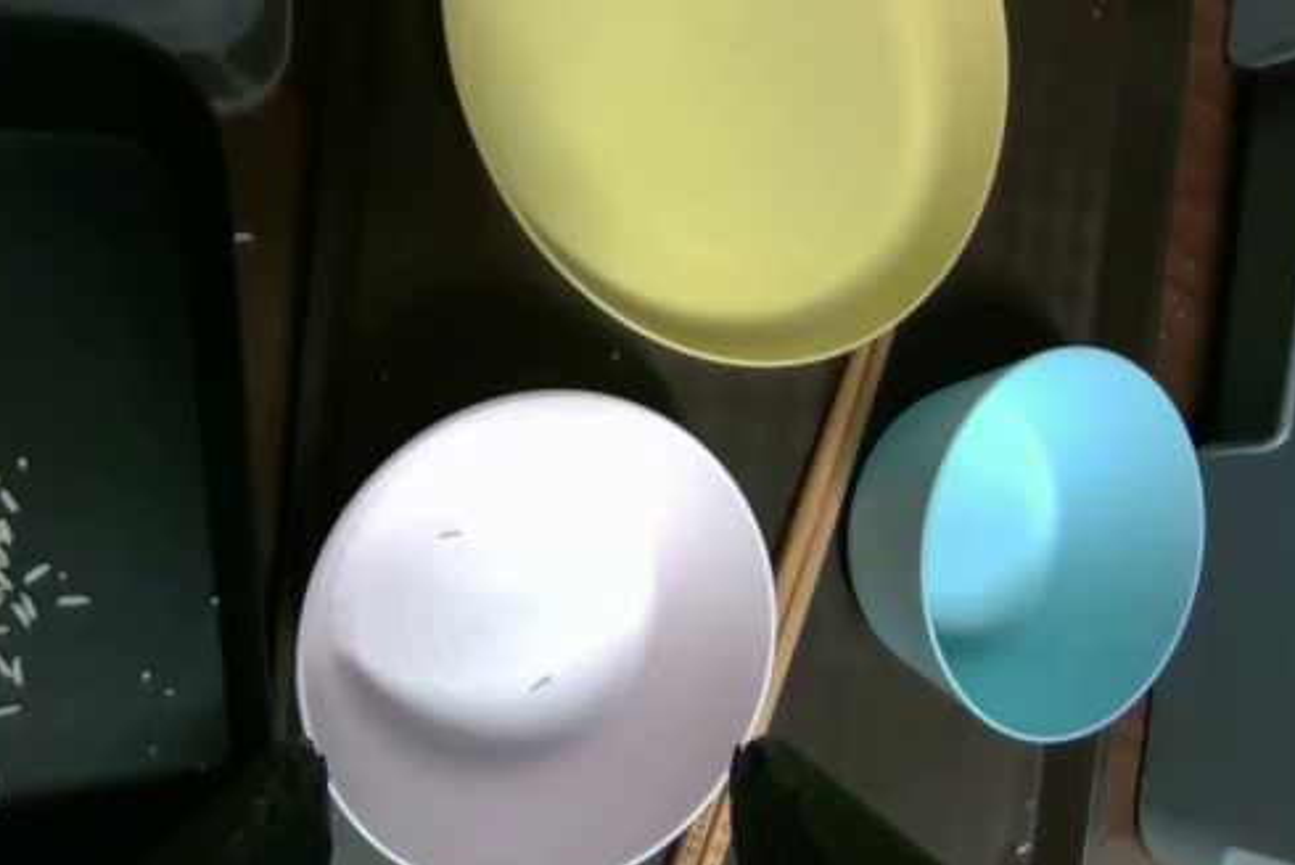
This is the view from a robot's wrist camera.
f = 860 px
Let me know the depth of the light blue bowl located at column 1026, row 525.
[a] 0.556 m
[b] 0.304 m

b

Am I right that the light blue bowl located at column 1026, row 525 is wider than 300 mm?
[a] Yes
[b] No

b

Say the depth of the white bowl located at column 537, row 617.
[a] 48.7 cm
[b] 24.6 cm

b

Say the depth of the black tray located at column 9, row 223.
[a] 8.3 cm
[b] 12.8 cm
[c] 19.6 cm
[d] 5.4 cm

c

